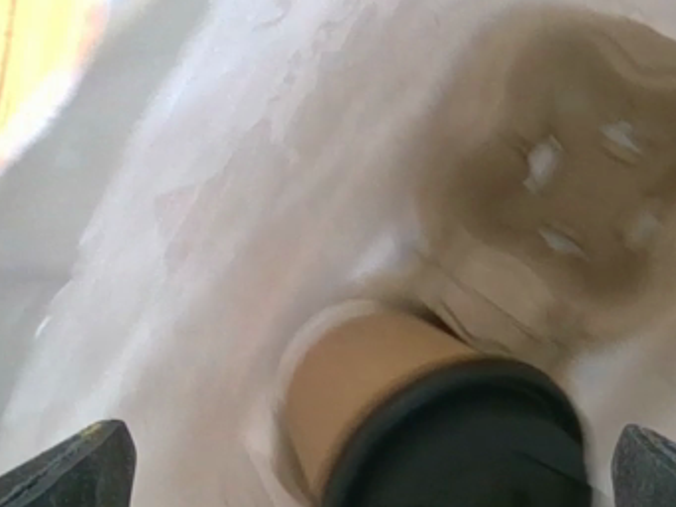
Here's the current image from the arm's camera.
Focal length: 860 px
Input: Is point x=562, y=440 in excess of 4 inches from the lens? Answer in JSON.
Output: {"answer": true}
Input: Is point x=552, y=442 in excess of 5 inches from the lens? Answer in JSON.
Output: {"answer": true}
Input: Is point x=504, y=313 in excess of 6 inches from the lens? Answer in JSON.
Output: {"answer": true}
